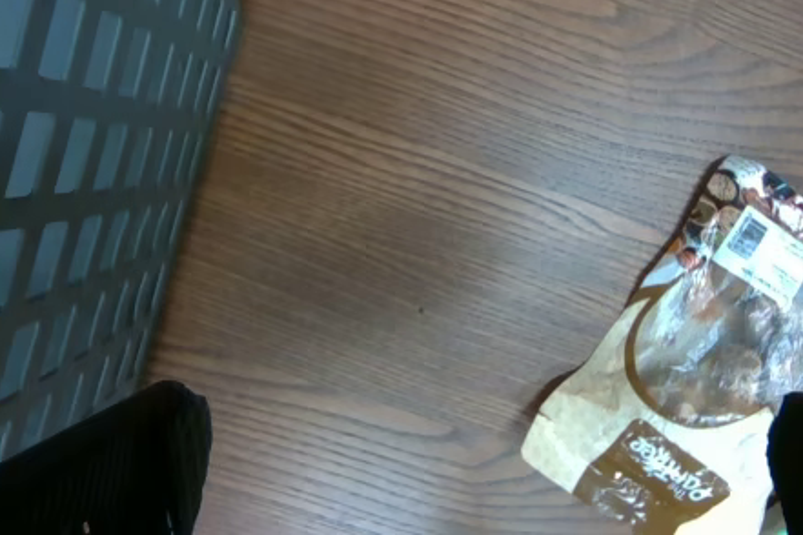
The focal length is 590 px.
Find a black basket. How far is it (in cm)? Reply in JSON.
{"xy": [71, 6], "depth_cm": 18.0}
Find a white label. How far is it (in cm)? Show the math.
Pixel: (763, 255)
Endpoints: (731, 232), (802, 282)
Size in pixels = sqrt((802 - 731)^2 + (282 - 232)^2) = 87 px
True size: about 5.0 cm
Depth = focal length * true size / size in pixels = 590 * 5.0 / 87 = 33.9 cm
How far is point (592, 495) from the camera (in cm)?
35.7
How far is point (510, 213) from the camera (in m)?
0.370
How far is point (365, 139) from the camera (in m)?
0.363
